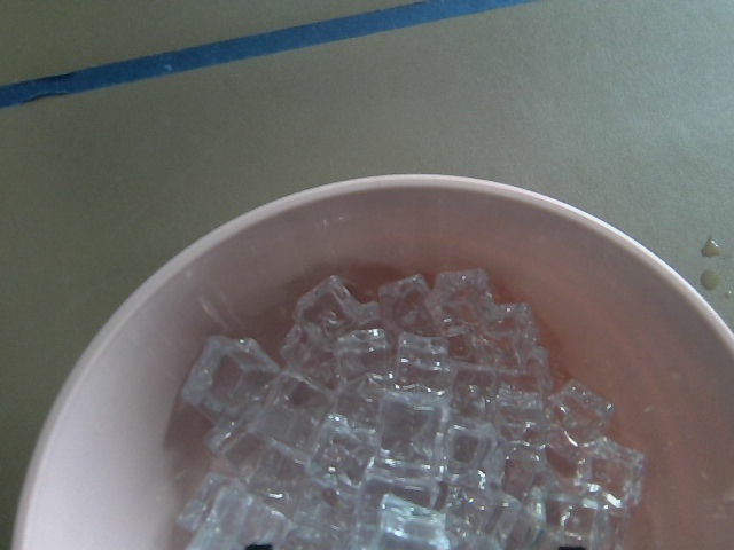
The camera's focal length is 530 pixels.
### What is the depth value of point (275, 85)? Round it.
10in

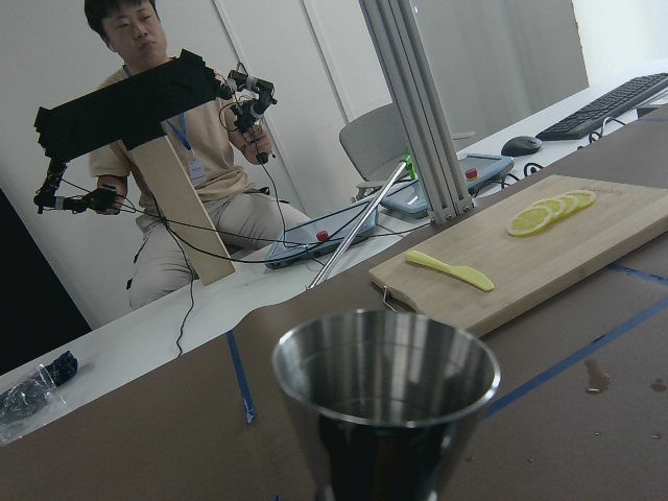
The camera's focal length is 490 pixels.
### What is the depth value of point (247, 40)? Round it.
95in

